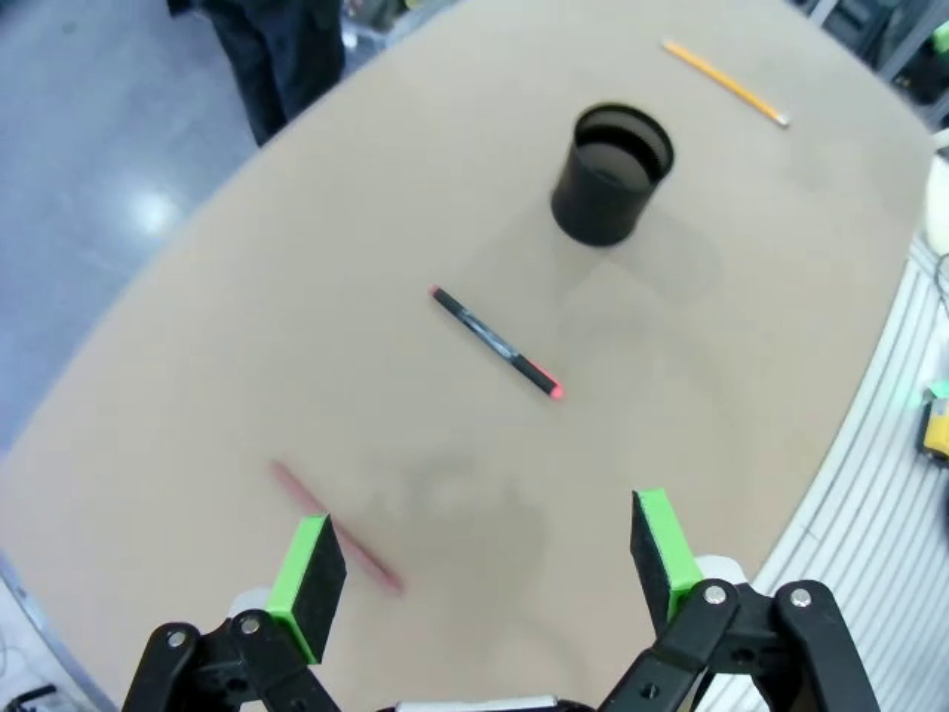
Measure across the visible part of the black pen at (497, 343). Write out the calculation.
True size ≈ 13.9 cm
Edges: (430, 289), (561, 395)
Size in the image = √((561 − 430)² + (395 − 289)²) = 169 px
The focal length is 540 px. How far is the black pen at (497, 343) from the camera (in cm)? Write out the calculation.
Distance = focal length × true size ÷ size in the image = 540 × 13.9 ÷ 169 = 44.4 cm
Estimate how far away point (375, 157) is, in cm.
47.8
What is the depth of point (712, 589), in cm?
9.4
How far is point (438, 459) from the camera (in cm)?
42.0
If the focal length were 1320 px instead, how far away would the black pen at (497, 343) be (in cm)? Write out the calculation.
Distance = focal length × true size ÷ size in the image = 1320 × 13.9 ÷ 169 = 108.6 cm
